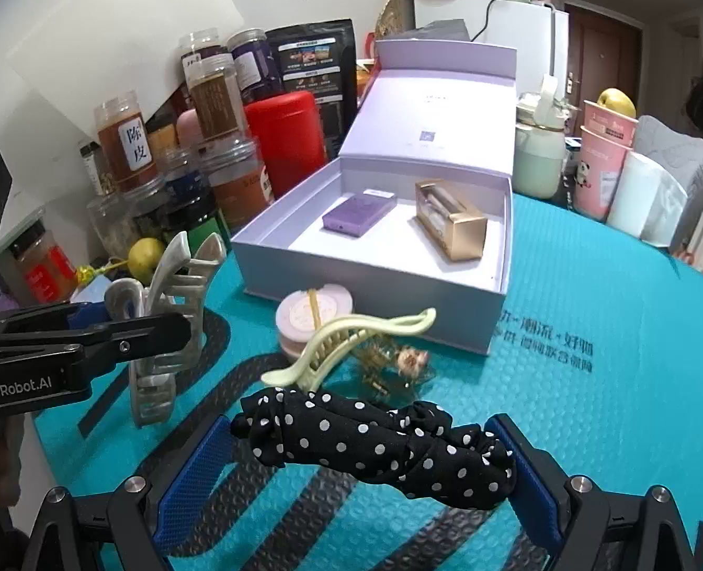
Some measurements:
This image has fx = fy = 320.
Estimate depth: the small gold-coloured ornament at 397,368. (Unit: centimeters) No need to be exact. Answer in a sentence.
The estimated depth of the small gold-coloured ornament at 397,368 from the camera is 19 centimeters.
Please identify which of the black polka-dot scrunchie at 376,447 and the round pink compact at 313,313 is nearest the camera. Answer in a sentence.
Between the round pink compact at 313,313 and the black polka-dot scrunchie at 376,447, the nearer to the camera turns out to be the black polka-dot scrunchie.
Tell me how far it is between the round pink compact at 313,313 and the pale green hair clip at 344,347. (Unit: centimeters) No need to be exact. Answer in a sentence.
The estimated distance from the pale green hair clip at 344,347 to the round pink compact at 313,313 is 4 centimeters.
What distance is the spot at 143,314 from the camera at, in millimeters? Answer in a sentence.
Measured from the camera, the spot at 143,314 is 146 millimeters away.
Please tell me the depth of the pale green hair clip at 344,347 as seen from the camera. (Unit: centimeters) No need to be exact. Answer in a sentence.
The distance between the lens and the pale green hair clip at 344,347 is 18 centimeters.
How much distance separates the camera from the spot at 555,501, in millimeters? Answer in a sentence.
The range from the camera to the spot at 555,501 is 55 millimeters.
